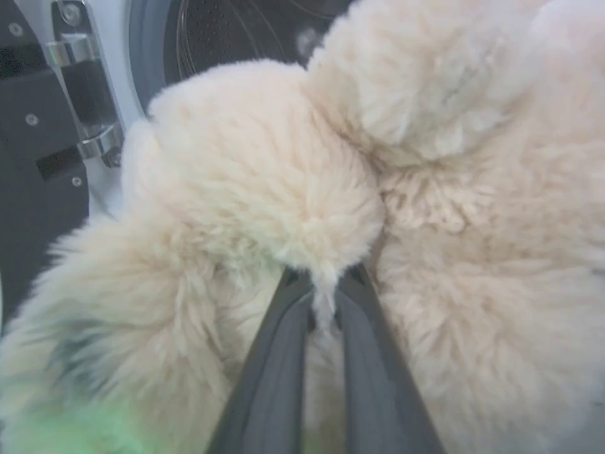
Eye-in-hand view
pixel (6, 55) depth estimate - 207mm
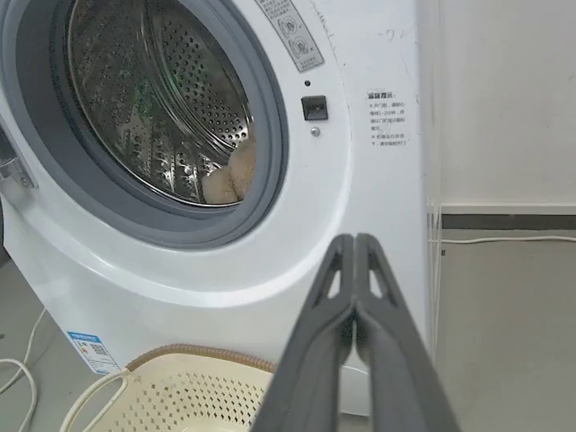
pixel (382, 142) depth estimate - 331mm
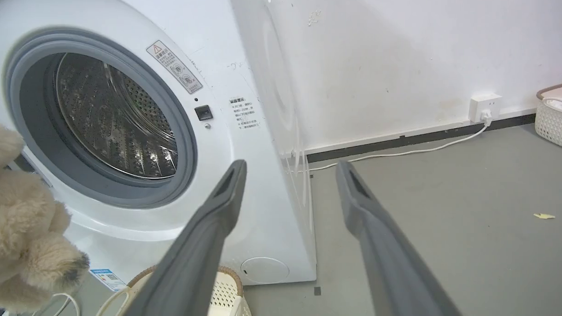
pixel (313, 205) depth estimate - 791mm
